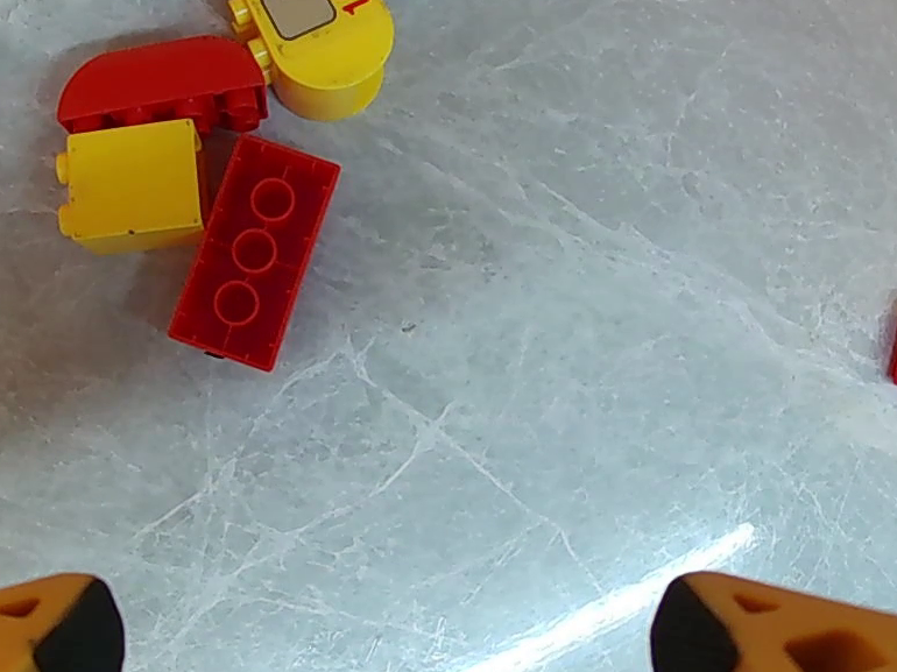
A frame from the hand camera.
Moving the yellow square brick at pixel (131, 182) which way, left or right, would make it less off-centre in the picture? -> right
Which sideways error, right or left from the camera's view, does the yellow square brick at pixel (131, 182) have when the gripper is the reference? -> left
